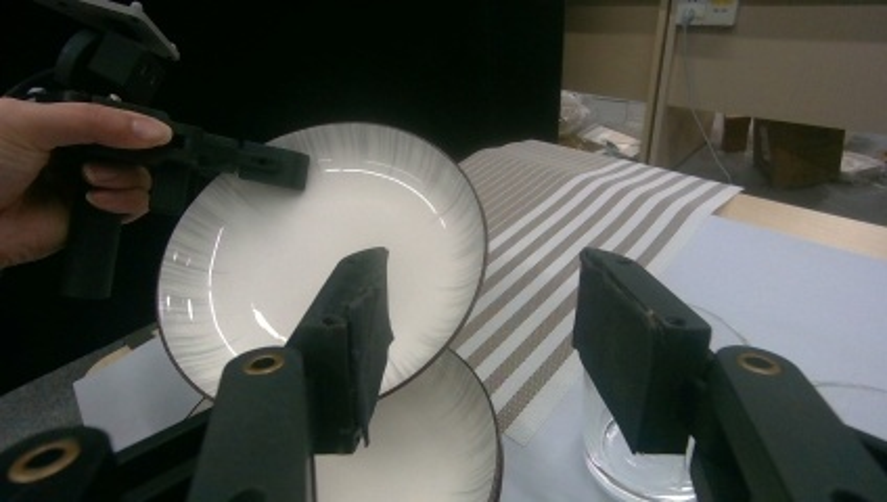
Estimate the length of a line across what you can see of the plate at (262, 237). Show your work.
True span ~ 18.5 cm
Edge pixels: (163, 261), (483, 257)
Apparent span = sqrt((483 - 163)**2 + (261 - 257)**2) = 320 px
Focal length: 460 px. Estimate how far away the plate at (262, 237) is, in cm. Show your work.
Distance = focal length * true span / apparent span = 460 * 18.5 / 320 = 26.6 cm
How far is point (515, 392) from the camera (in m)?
0.297
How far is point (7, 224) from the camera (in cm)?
24.0
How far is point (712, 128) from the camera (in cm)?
203.6
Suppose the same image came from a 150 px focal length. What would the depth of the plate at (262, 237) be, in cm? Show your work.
Distance = focal length * true span / apparent span = 150 * 18.5 / 320 = 8.7 cm
